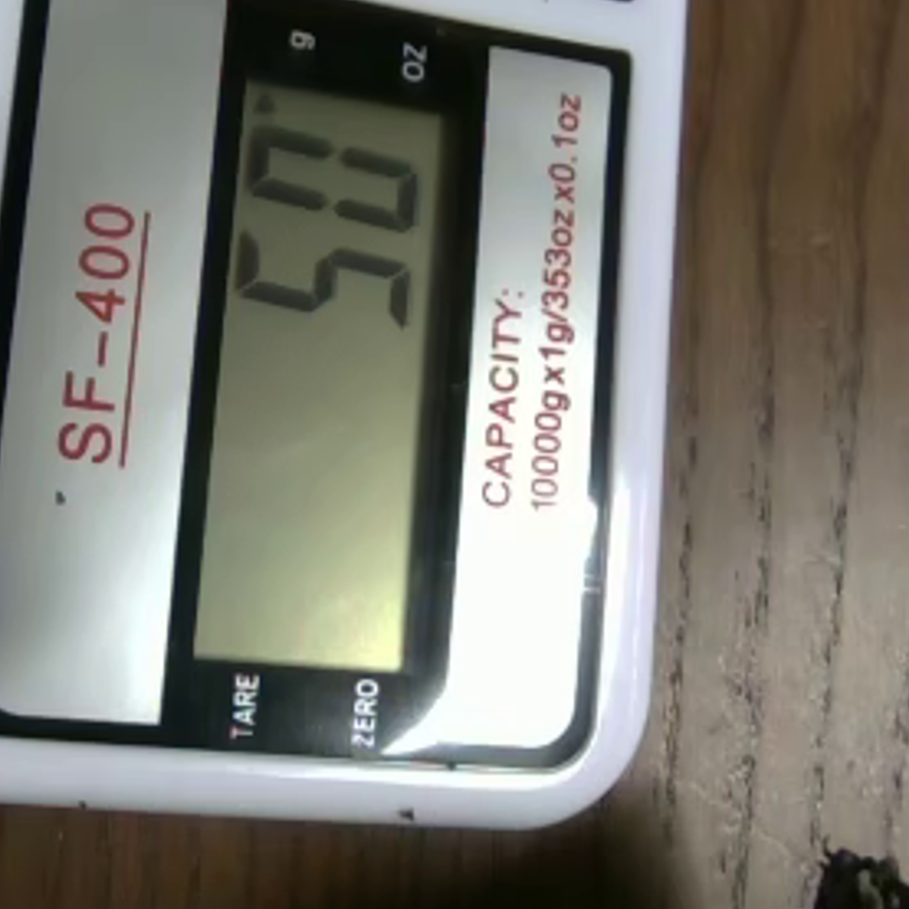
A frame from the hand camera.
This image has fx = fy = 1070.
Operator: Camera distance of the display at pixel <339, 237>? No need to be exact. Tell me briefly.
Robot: Looks like 10 centimeters.
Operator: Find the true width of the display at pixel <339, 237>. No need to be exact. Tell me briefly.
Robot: Roughly 2 centimeters.
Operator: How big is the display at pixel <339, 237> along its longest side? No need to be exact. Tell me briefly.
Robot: 5 centimeters, roughly.
